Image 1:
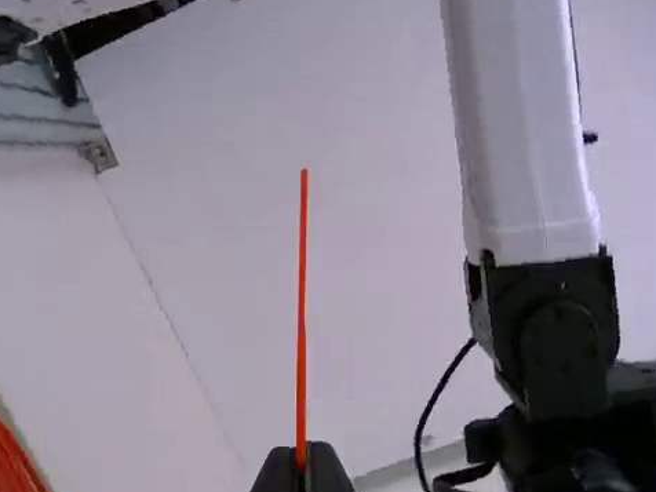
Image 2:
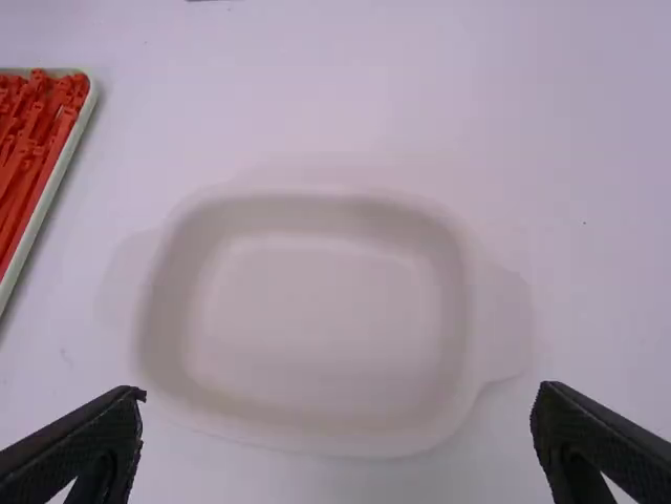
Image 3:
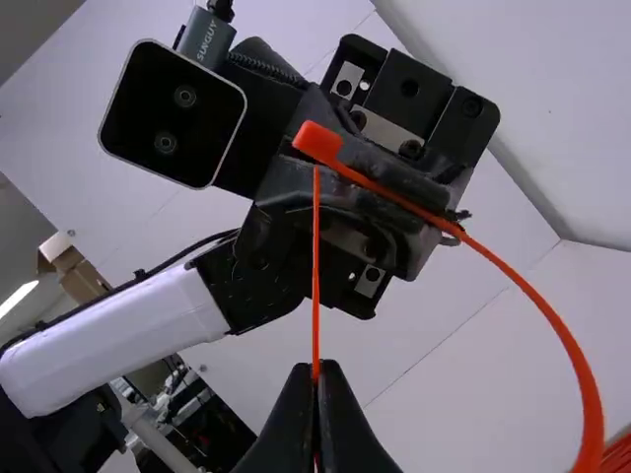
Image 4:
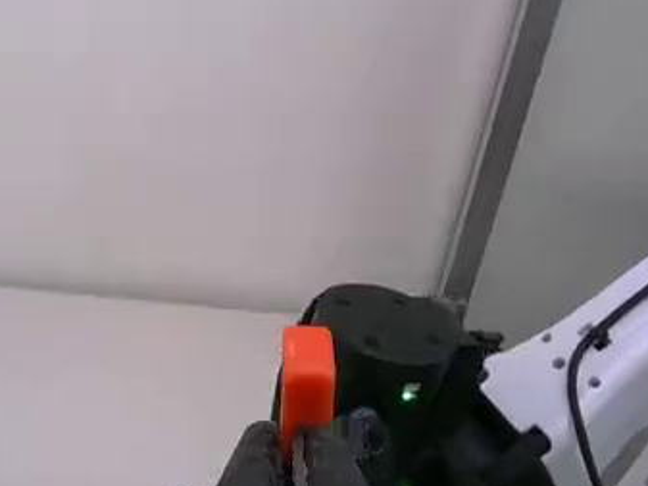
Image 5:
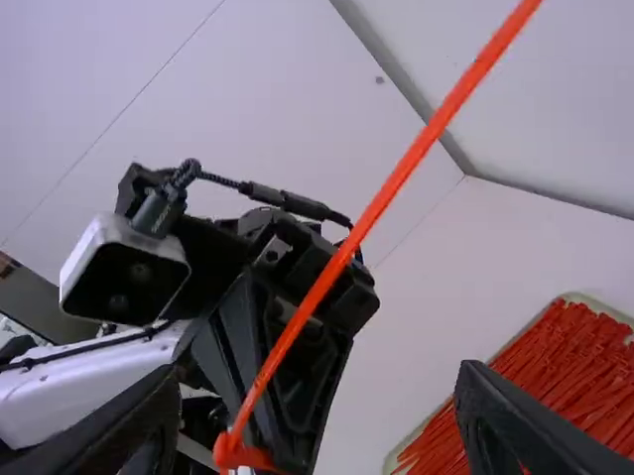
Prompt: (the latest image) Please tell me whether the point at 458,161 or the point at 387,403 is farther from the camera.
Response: the point at 458,161

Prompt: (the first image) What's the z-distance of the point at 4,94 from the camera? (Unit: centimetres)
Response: about 58.3 cm

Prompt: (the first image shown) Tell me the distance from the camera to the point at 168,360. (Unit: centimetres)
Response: about 78.7 cm

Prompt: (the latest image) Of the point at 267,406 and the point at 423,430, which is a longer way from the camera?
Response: the point at 423,430

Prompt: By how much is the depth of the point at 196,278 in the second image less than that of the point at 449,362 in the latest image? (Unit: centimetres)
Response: 32.9 cm

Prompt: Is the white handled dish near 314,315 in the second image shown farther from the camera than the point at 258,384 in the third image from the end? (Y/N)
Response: N

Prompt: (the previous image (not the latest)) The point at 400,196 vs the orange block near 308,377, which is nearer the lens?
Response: the orange block near 308,377

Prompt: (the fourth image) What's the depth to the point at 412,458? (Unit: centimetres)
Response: about 33.5 cm

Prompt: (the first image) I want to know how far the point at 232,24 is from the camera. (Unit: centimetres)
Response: about 77.0 cm

